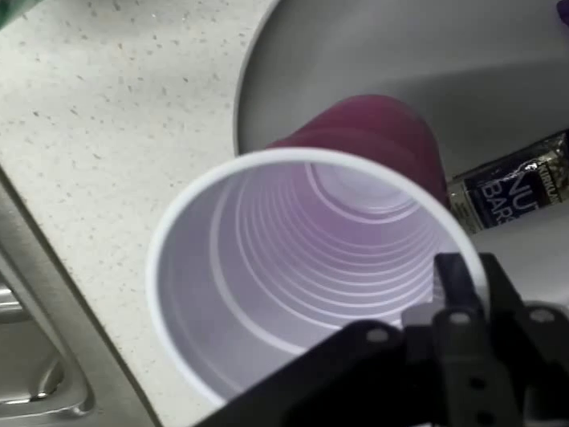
The distance between the lens and point 4,159 is 37 centimeters.
The depth of point 127,23 is 31 centimeters.
In this image, point 324,26 is behind point 479,371 by roughly 19 centimeters.
The depth at point 216,142 is 34 centimeters.
How much farther point 162,391 is than point 258,341 from the camera: 29 centimeters.
Point 162,391 and point 258,341 are 32 centimeters apart.
A straight line from point 4,159 to point 127,23 would be 12 centimeters long.
